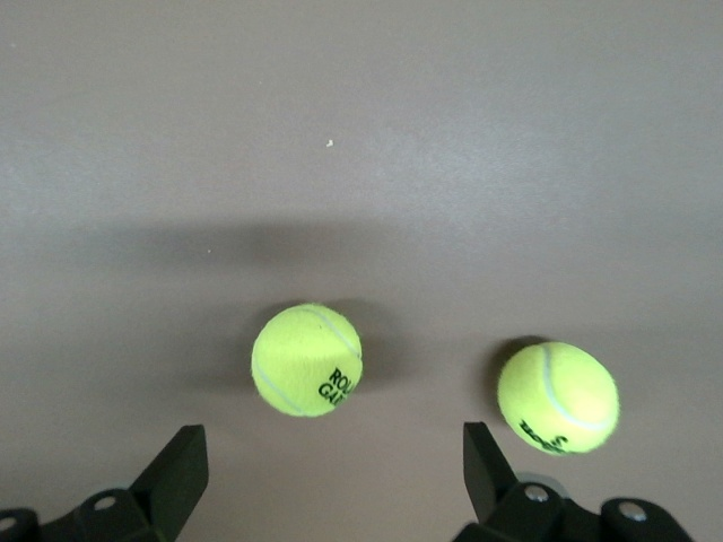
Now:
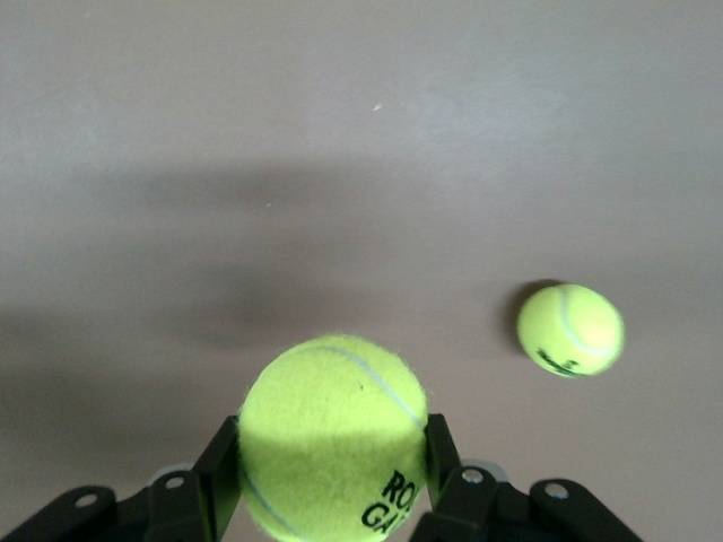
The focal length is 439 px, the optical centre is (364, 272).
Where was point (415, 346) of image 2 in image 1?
[379, 414]
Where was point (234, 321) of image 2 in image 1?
[169, 384]
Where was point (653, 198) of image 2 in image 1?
[644, 243]
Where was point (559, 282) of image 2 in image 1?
[544, 340]
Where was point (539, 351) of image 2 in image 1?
[521, 423]
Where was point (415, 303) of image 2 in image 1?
[377, 363]
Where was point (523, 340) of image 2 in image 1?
[504, 409]
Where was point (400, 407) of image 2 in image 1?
moved
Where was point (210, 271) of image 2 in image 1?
[143, 326]
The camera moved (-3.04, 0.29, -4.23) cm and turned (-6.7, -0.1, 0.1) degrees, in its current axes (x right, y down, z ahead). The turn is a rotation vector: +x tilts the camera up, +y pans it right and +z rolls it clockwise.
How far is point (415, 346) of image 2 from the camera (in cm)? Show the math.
Match in image 1: (379, 414)
Lens distortion: small
Without the rotation = (379, 414) rotated by (6.7, 0.1, -0.1) degrees = (380, 359)
Shift in x = 380 - 415 = -35 px
Pixels from centre = 380 - 364 = 16 px
Depth = (focal length × move right - pixels from centre × move ahead) / shift = (439 × (-3.04) - 16 × (-4.23)) / (-35) = (-1334.56 - (-67.68)) / (-35) = -1266.88 / (-35) = 36.2 cm
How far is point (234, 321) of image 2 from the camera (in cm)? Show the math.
Match in image 1: (169, 384)
Lens distortion: small
Without the rotation = (169, 384) rotated by (6.7, 0.1, -0.1) degrees = (174, 331)
Shift in x = 174 - 234 = -60 px
Pixels from centre = 174 - 364 = -190 px
Depth = (focal length × move right - pixels from centre × move ahead) / shift = (439 × (-3.04) - (-190) × (-4.23)) / (-60) = (-1334.56 - 803.7) / (-60) = -2138.26 / (-60) = 35.6 cm
